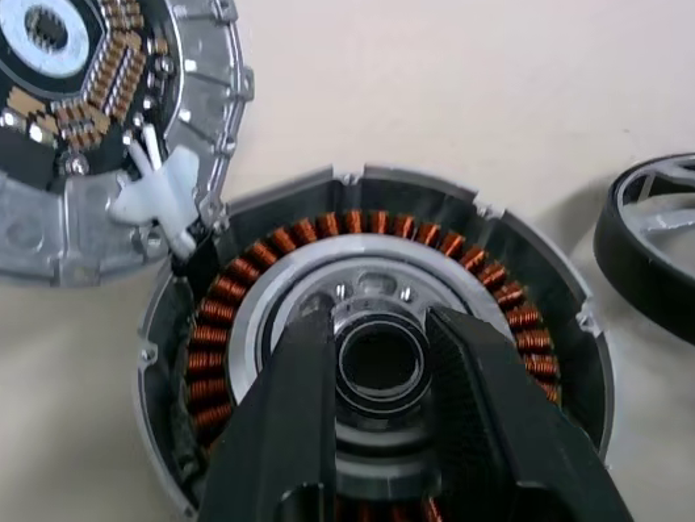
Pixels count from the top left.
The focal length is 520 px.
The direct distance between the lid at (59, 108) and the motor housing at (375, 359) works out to 76 millimeters.
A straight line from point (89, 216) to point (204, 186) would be 28 millimeters long.
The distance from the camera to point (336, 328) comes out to 105 millimeters.
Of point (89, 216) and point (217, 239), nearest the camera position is point (89, 216).
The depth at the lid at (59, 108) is 95 millimeters.
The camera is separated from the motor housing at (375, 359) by 103 millimeters.
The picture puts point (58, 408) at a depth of 117 millimeters.
